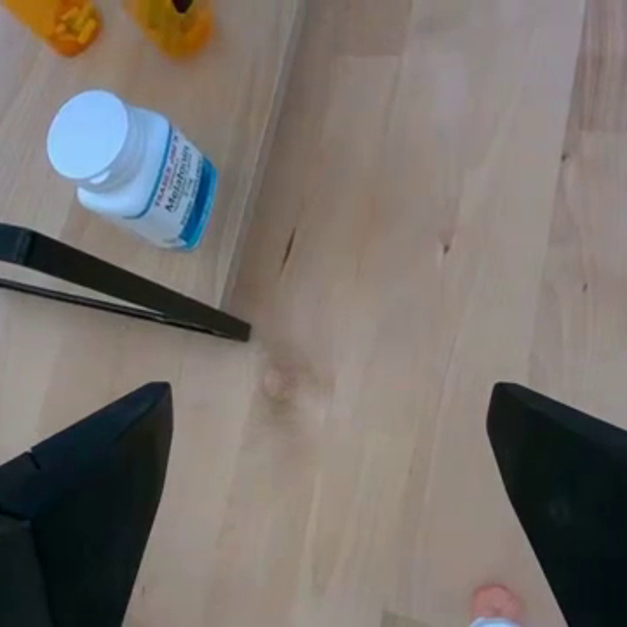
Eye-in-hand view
Reading the image from its top edge downward, does the tiny bottle at (x=65, y=35) come before the white bottle at (x=138, y=168)?
yes
If the white bottle at (x=138, y=168) were nudged toward the picture's centre line, which way would it travel, right or left?
right
